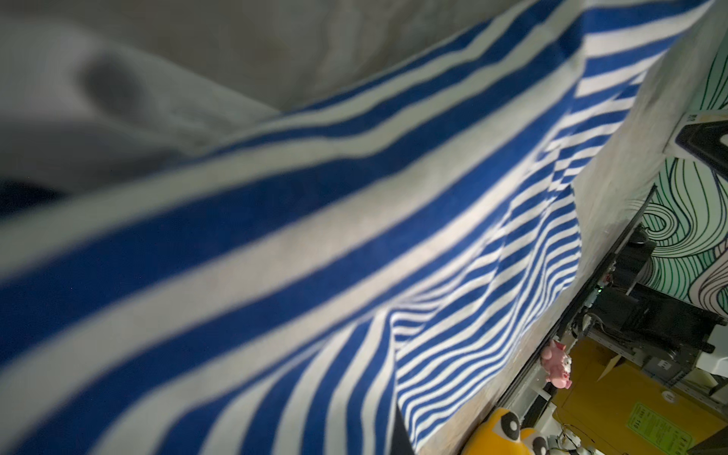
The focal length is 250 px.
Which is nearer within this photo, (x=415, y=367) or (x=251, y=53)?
(x=251, y=53)

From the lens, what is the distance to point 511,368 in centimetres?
34.7

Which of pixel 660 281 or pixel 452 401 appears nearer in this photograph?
pixel 452 401

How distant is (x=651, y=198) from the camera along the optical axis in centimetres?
53.8

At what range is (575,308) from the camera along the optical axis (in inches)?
17.64

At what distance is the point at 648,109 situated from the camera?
24.2cm

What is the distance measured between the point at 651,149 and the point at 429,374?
0.455 meters

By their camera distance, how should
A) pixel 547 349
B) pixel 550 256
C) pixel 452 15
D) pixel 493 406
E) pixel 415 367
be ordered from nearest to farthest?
pixel 452 15 < pixel 415 367 < pixel 550 256 < pixel 493 406 < pixel 547 349

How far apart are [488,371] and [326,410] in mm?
174

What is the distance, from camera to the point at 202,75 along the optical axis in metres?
0.048

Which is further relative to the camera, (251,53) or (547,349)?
(547,349)

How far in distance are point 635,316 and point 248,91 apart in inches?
25.22

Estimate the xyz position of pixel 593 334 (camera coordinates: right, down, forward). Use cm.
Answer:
(45.1, 18.6, 49.1)

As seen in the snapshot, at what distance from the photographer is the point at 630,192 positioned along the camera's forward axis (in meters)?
0.380

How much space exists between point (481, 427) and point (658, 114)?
0.404 metres

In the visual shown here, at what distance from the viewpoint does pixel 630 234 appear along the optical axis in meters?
0.543

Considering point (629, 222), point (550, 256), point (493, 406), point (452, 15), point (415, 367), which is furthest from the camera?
point (629, 222)

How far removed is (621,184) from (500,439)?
336 mm

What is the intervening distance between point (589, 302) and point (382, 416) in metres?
0.573

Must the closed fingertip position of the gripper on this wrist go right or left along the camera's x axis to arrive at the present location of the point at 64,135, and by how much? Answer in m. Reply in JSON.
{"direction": "left", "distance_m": 0.049}

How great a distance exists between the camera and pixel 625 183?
33.5cm

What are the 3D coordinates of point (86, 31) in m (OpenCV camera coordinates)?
(-0.042, -0.029, 0.039)

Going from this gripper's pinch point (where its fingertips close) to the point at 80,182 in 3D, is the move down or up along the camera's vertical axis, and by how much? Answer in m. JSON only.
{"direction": "up", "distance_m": 0.059}

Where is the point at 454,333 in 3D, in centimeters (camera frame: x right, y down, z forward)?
(5.3, 5.3, 14.3)

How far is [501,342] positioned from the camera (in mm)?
185

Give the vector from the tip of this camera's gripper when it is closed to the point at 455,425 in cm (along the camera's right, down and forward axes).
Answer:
(10.5, 14.7, 18.3)

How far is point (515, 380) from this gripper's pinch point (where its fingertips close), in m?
0.426
